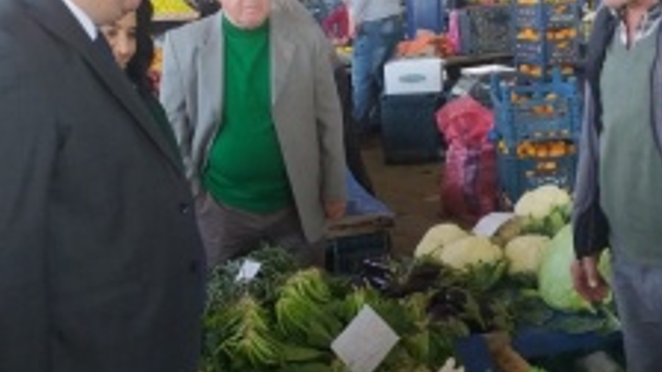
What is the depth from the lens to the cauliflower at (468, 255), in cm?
390.1
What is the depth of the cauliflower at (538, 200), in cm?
429.1
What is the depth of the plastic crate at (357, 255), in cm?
435.9
